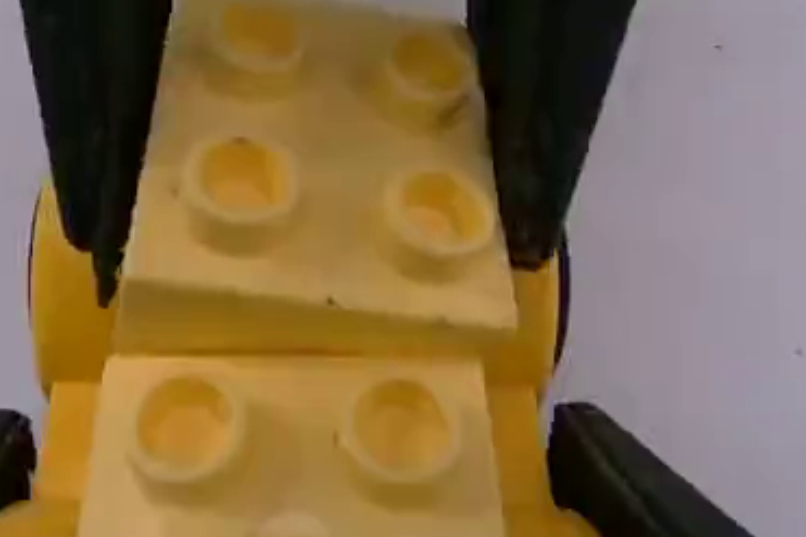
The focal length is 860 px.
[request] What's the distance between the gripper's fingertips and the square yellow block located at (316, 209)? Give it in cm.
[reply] 3.7
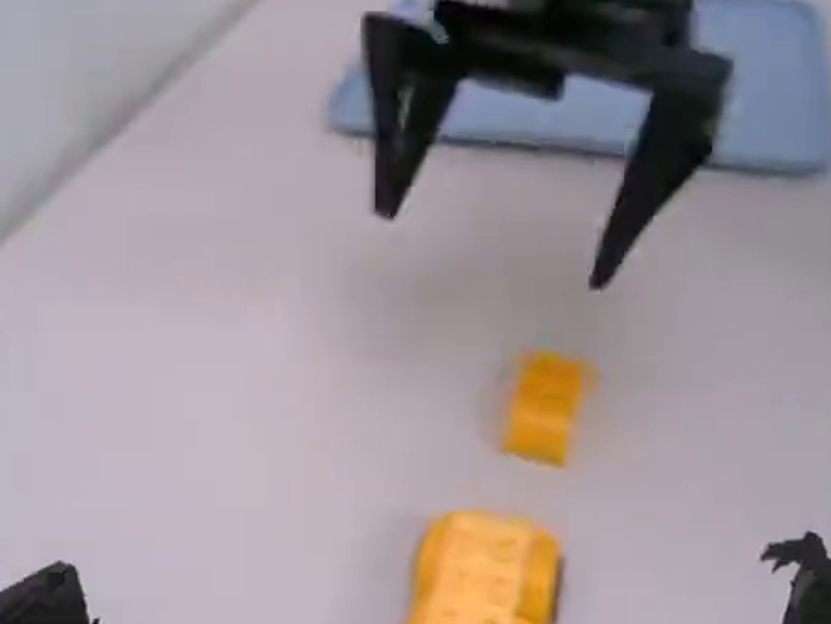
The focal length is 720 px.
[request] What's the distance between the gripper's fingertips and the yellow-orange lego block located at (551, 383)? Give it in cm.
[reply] 25.9
